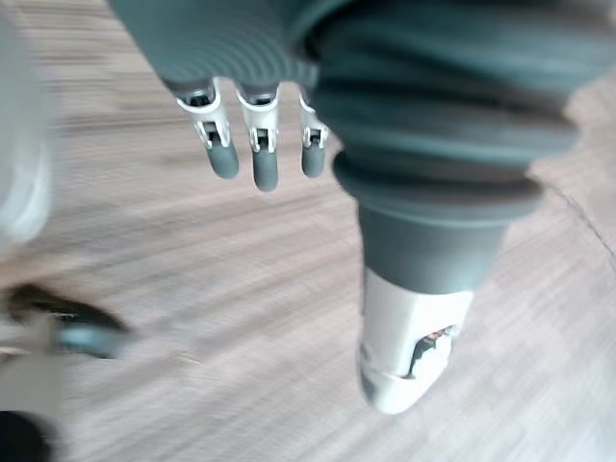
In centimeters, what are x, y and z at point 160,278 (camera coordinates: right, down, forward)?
(-28.4, 7.2, 53.6)

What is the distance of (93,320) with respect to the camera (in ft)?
1.58

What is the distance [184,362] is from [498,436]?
3.925 ft

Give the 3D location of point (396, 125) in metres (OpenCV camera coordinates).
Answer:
(0.014, -0.020, 0.051)

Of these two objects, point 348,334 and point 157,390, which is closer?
point 157,390

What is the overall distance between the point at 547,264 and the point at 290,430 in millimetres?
1259

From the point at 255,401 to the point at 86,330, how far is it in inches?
13.85

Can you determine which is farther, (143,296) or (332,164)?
(143,296)

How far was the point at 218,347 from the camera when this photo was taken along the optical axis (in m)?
0.59

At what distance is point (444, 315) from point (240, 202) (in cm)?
57.4

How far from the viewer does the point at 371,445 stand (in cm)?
77.9

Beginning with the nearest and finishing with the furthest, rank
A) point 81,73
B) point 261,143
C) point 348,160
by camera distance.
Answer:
point 348,160 → point 261,143 → point 81,73

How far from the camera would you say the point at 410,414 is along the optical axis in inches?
33.42

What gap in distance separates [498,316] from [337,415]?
72.6 centimetres

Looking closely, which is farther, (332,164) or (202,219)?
(202,219)

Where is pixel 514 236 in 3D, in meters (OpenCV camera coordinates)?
(0.774, -0.014, 1.115)

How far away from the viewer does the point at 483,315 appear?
102.1cm

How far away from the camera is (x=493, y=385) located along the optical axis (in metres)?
1.06

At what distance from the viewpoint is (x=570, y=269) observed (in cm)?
136.4

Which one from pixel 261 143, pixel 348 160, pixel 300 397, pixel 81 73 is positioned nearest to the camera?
pixel 348 160

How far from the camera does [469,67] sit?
0.04 m

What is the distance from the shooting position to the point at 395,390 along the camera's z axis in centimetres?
10.1

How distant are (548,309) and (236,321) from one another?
1365 mm
